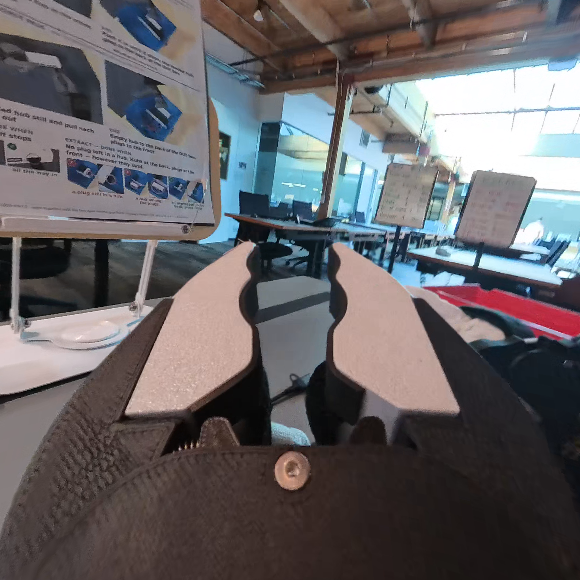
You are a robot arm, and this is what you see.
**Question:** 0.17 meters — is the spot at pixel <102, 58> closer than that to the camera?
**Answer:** No.

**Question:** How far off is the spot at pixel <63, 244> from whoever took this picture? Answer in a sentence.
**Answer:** The distance between the lens and the spot at pixel <63, 244> is 1.722 meters.

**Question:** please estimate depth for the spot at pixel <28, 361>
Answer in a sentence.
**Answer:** From the lens, the spot at pixel <28, 361> is about 0.340 meters away.

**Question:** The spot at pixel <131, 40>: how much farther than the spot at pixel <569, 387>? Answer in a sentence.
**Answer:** Seen from the camera, the spot at pixel <131, 40> lies further off than the spot at pixel <569, 387> by about 0.149 meters.

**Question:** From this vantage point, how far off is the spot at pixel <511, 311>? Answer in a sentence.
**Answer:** In this image, the depth of the spot at pixel <511, 311> is roughly 0.603 meters.

